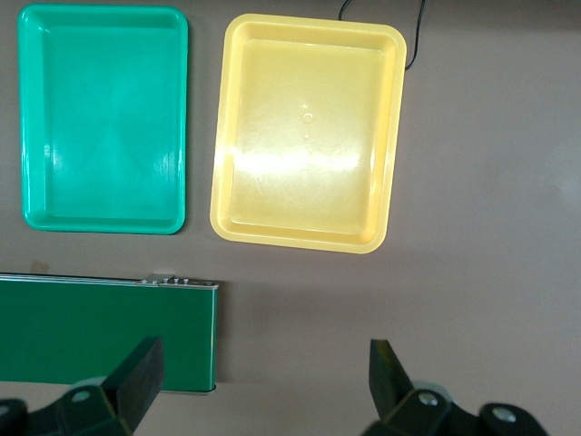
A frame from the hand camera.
Judging by the image, how wide do you think the shallow yellow plastic tray at (x=311, y=90) is?
A: 789 mm B: 262 mm C: 454 mm
B
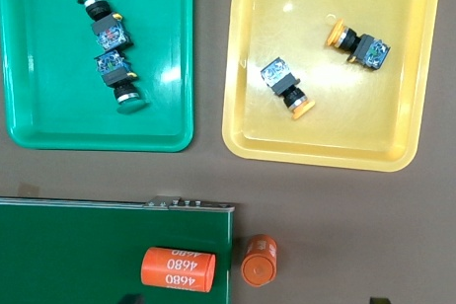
Judging by the image, how wide do you think the orange cylinder at (x=168, y=268) is?
A: 48 mm B: 84 mm
A
